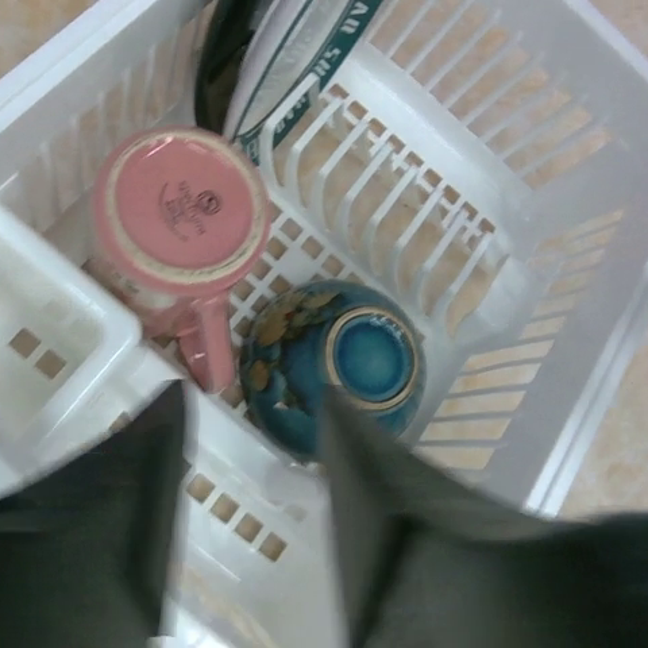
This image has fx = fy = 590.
the dish rack located at (490, 178) forward distance from tips along the tool axis ... 31.4 cm
L/R offset from the fingertips to the dish rack located at (490, 178) ... Right: 19.4 cm
the pink cup located at (180, 201) left-right relation to gripper ... Left
the pink cup located at (180, 201) depth (from camera) ... 27.5 cm
